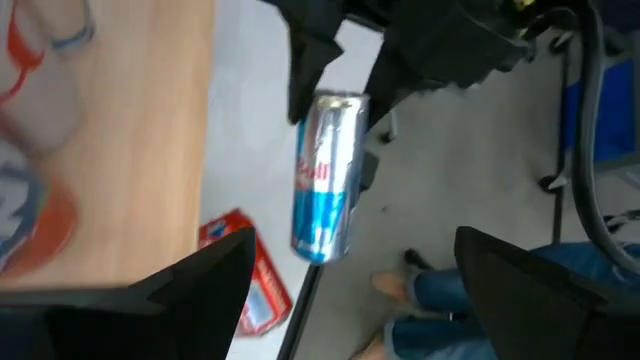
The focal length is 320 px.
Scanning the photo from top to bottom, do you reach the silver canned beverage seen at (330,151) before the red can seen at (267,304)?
yes
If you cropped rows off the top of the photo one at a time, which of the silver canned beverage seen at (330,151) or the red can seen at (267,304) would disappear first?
the silver canned beverage
